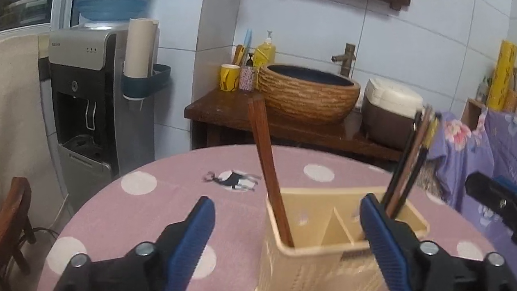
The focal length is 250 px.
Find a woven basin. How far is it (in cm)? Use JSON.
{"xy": [308, 95], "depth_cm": 77.8}
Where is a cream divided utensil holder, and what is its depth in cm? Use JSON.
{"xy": [324, 278], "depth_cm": 17.9}
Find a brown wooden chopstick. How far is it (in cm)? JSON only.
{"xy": [276, 204], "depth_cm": 19.8}
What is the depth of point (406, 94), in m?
0.71
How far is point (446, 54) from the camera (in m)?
1.06
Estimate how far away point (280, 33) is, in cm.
111.9
